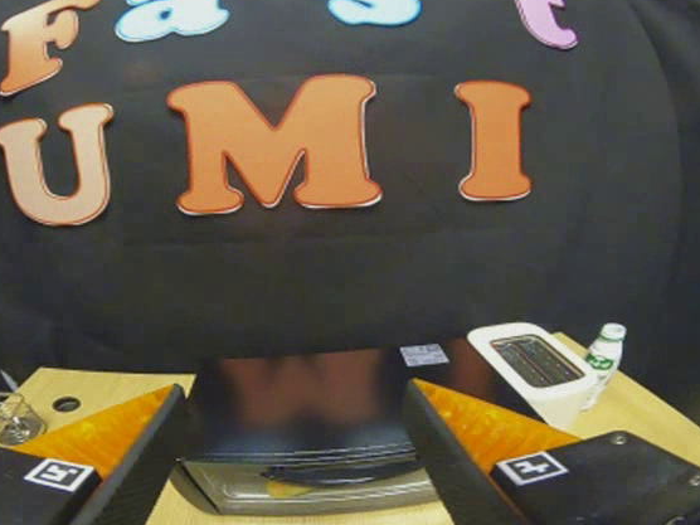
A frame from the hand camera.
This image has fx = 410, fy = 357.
How far apart are the spot at pixel (32, 451) and the toaster oven at pixel (304, 434) in real space, point to point?
About 342 mm, straight-line.

Is the spot at pixel (465, 9) nearer the camera than the toaster oven at pixel (304, 434) is? Answer yes or no.
no

Is it more than 400 mm from the camera to the spot at pixel (550, 6)? Answer yes or no.
yes

Identify the one closer to the camera: the spot at pixel (643, 309) or the spot at pixel (32, 451).
The spot at pixel (32, 451), by the look of it.

Which is at a greater distance from the camera, the spot at pixel (490, 321) or the spot at pixel (222, 105)?
It would be the spot at pixel (490, 321).

Estimate the camera's range to the spot at pixel (6, 113).
I'd estimate 631 mm.

